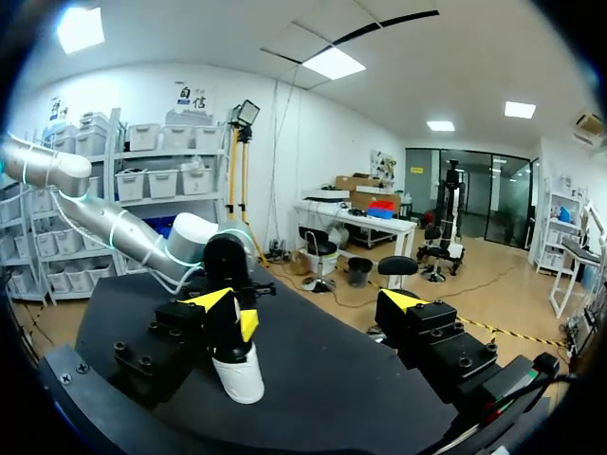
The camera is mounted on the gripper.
1. What's the z-distance of the surface at (366,305) from the camera? Round it.
Approx. 1.6 metres.
2. So how far is the surface at (313,140) from the surface at (323,69)? Round it.
Approx. 1.1 metres.
3. How do the surface at (426,154) and the surface at (313,140) compare, which is closer to the camera?
The surface at (313,140).
